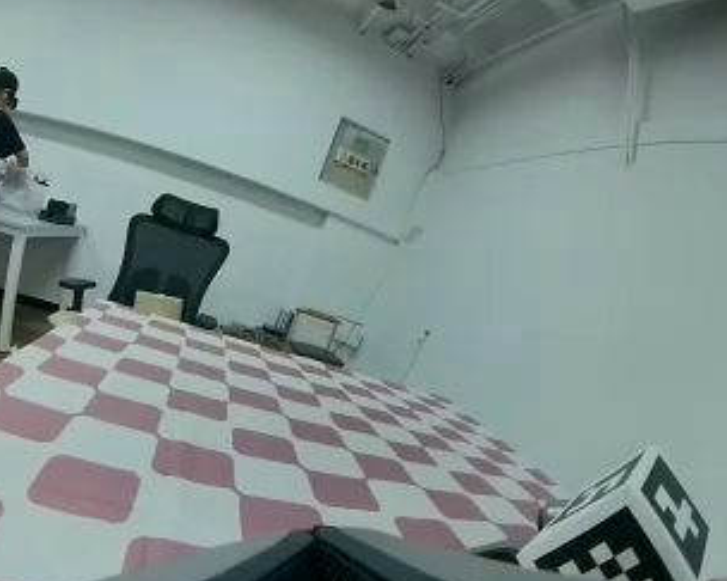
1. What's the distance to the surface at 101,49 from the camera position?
65 inches
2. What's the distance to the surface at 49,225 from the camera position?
56 inches
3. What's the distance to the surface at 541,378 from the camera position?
55 inches
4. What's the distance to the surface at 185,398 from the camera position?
16 inches
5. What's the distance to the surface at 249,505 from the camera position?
11 inches
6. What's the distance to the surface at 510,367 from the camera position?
60 inches
